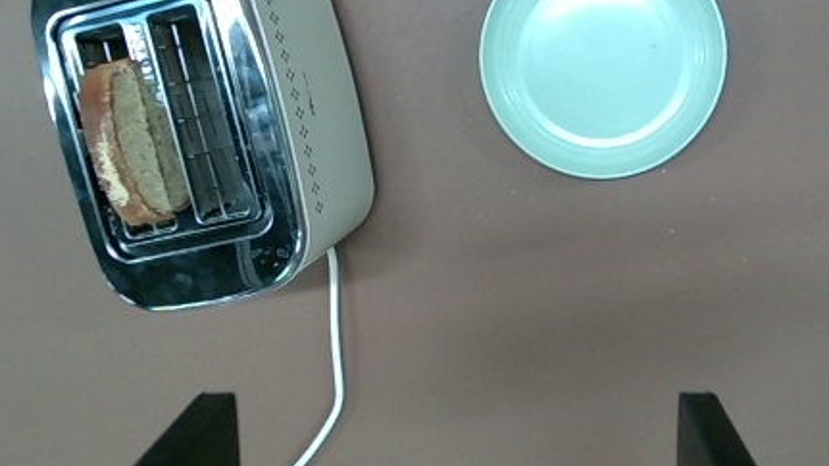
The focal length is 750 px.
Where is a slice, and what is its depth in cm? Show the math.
Pixel: (137, 160)
Edge pixels: (103, 63), (156, 222)
Apparent size = √((156 − 103)² + (222 − 63)²) = 168 px
Real size ≈ 10.2 cm
Distance from the camera = focal length × real size / apparent size = 750 × 10.2 / 168 = 45.5 cm
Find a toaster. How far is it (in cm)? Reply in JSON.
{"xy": [226, 22], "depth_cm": 46.8}
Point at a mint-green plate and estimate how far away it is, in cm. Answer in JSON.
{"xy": [602, 39], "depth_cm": 61.5}
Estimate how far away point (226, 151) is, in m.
0.485
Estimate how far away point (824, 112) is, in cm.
61.2
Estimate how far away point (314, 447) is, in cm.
69.0
